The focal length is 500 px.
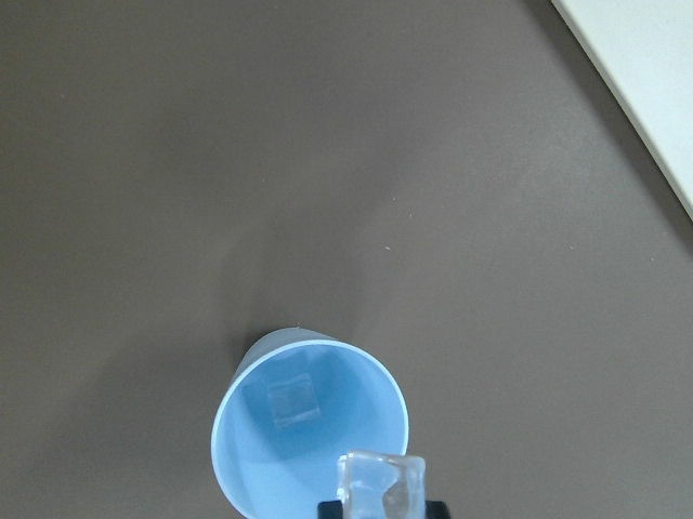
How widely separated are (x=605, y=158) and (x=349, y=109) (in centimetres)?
16.4

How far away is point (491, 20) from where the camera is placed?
11.35 inches

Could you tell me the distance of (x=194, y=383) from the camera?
26.2 cm

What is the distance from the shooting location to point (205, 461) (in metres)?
0.27

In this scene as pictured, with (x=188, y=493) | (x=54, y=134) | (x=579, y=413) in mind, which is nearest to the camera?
(x=54, y=134)

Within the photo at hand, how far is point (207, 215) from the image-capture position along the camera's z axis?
25.9 centimetres

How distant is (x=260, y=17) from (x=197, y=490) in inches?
9.79

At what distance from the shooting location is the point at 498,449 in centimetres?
30.4

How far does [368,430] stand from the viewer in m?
0.22

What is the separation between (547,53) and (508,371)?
0.19 m

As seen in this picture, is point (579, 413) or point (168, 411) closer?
point (168, 411)

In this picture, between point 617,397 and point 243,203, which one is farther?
point 617,397

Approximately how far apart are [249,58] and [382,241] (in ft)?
0.39

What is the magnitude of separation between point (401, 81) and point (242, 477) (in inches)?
8.46

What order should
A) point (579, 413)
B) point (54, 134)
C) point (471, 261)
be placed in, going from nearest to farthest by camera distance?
point (54, 134) < point (471, 261) < point (579, 413)

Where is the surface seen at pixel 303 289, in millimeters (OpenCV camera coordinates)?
(-23, 15, 272)

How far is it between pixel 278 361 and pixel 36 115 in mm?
168

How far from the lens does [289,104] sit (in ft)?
0.87

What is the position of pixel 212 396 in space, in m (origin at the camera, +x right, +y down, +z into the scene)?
(-0.070, 0.070, 0.264)

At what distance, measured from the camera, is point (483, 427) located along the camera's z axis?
0.30 metres

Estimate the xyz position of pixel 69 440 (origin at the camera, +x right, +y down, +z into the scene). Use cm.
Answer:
(-13.8, 8.9, 24.9)

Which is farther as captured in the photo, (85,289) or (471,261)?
(471,261)

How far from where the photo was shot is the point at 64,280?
245mm
